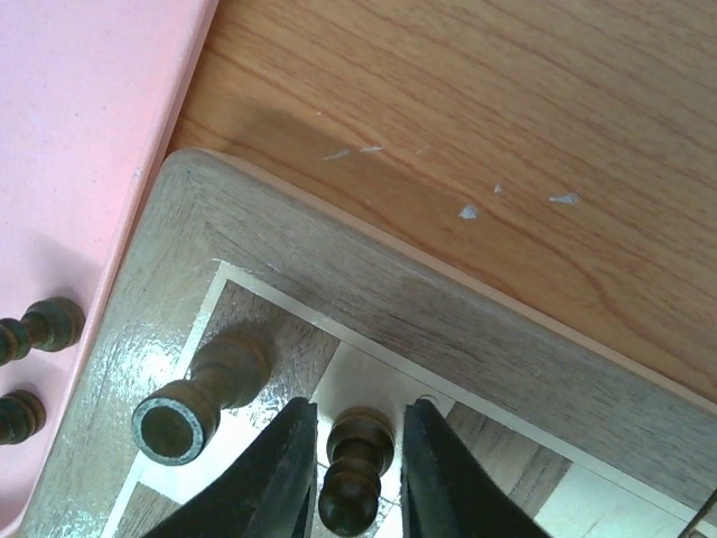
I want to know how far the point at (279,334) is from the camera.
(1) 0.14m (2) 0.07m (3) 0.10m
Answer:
(3)
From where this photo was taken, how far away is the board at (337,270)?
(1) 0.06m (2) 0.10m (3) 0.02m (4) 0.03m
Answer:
(2)
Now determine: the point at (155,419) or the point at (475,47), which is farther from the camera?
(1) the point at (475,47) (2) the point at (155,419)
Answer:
(1)
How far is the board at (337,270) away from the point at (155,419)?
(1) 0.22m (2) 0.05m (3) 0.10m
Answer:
(2)
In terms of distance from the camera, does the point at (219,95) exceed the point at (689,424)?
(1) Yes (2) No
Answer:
(1)
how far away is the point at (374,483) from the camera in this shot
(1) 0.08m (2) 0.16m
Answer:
(1)
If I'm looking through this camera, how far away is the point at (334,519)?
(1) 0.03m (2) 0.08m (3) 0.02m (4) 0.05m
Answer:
(2)
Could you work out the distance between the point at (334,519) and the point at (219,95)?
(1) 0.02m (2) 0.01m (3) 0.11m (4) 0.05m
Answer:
(3)
